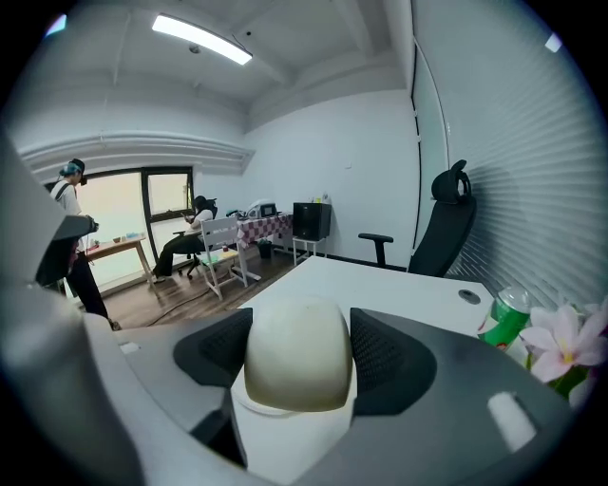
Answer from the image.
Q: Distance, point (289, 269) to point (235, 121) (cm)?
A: 330.3cm
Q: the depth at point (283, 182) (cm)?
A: 244.8cm
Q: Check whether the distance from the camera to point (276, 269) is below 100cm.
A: No
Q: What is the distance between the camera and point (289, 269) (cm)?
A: 209.5cm
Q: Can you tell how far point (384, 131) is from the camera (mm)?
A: 1422mm
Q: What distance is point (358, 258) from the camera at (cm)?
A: 206.6cm
